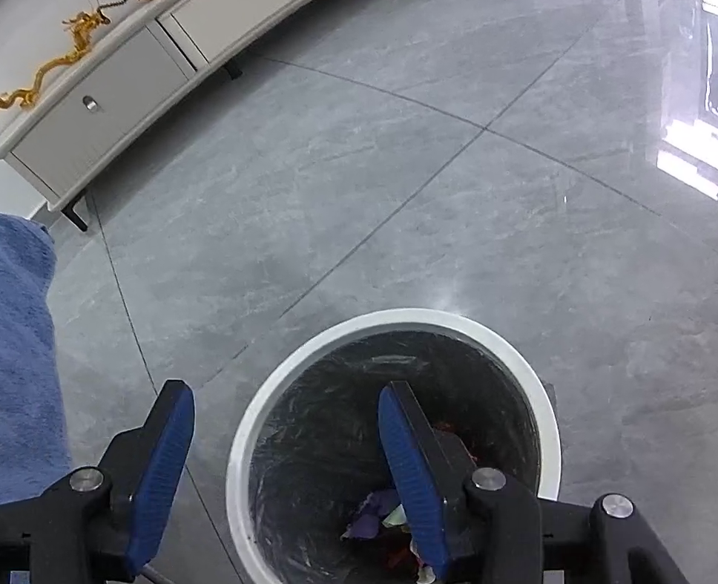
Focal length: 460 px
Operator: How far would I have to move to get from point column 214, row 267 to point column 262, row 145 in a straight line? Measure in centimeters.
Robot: Approximately 36.6 cm.
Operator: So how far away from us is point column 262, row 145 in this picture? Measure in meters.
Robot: Approximately 1.071 m.
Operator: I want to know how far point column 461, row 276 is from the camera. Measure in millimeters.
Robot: Approximately 663 mm.
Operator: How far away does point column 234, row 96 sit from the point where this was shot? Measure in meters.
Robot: Approximately 1.305 m.
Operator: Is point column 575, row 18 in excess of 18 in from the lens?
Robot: Yes.
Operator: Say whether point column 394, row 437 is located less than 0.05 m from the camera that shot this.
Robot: No.
